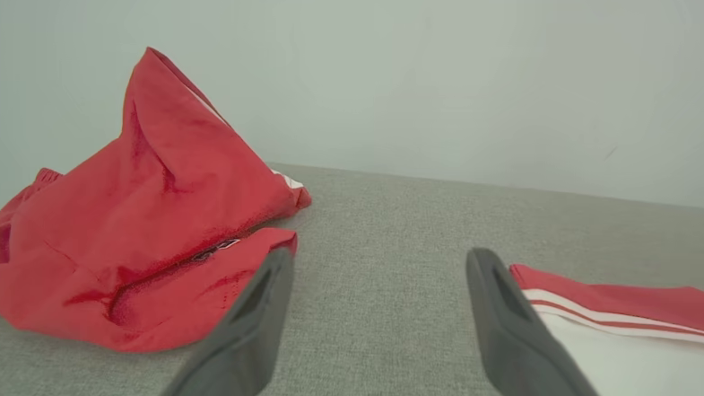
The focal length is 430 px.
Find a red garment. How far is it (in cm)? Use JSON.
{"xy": [112, 261], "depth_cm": 22.7}
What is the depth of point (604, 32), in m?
0.511
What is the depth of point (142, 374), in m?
0.212
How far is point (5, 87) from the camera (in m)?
0.593
